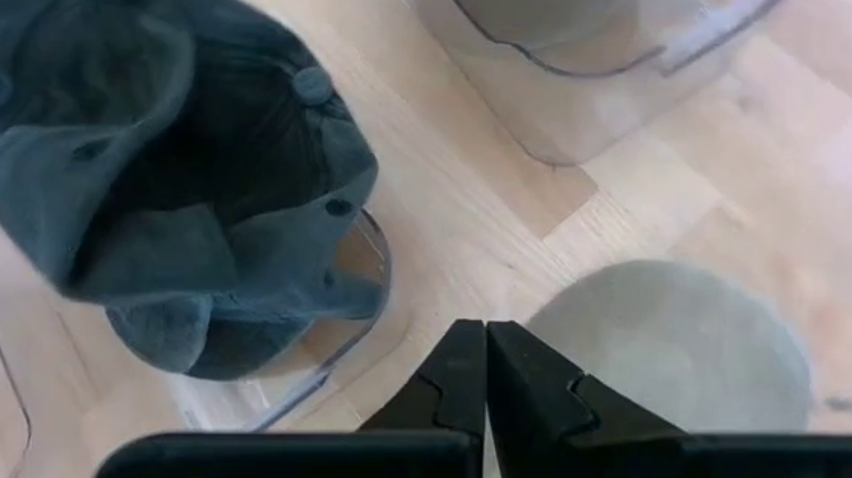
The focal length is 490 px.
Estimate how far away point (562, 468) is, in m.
0.060
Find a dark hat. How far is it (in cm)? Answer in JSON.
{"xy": [114, 211], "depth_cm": 12.9}
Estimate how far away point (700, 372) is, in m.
0.212
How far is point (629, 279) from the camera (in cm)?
24.6
